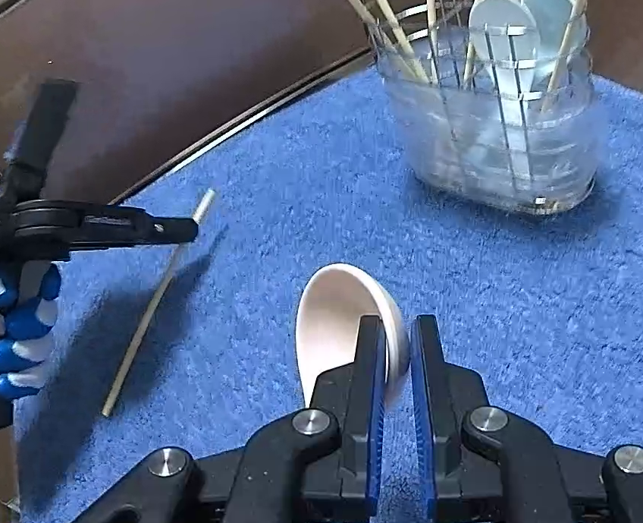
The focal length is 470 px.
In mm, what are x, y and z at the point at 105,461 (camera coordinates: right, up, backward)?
(-148, -135, -268)

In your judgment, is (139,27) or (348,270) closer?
(348,270)

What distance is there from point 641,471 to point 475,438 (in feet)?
0.10

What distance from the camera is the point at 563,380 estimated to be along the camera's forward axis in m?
0.21

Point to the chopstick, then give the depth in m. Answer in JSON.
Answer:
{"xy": [150, 311], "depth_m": 0.343}

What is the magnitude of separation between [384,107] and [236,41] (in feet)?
0.85

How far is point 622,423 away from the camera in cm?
17.8

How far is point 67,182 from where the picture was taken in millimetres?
546

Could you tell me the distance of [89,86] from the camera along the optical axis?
0.50 metres

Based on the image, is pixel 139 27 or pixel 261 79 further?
pixel 261 79

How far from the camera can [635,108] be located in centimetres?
31.0

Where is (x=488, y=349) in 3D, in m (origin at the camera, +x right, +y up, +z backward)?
(0.088, -0.049, -0.237)

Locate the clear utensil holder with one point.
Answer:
(500, 115)

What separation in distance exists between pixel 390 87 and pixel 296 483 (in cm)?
27.4

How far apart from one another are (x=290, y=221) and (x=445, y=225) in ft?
0.41

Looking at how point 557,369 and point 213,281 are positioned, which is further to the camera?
point 213,281

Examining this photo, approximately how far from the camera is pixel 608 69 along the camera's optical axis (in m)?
0.92

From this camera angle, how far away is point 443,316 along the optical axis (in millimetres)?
262

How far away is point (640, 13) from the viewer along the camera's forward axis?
2.386 feet

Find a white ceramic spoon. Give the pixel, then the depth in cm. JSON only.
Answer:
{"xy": [339, 316], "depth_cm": 14.4}
